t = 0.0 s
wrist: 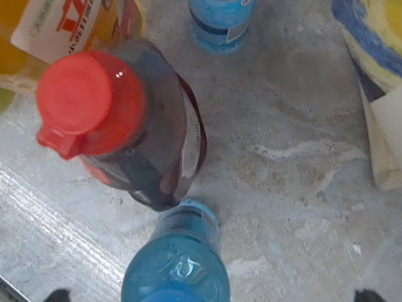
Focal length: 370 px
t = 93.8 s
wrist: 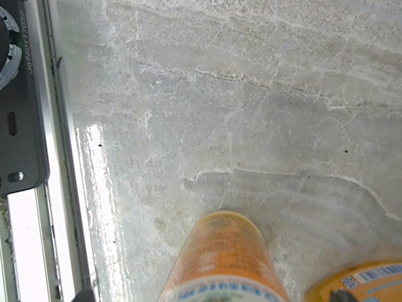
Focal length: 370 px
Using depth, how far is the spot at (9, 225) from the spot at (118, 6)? 0.168 m
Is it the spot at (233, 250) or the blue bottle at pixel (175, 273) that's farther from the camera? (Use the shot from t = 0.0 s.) The spot at (233, 250)
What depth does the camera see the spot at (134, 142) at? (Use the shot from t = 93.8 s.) 0.276 m
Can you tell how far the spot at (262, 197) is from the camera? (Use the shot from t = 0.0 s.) 0.308 m
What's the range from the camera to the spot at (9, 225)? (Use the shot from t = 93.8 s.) 0.286 m
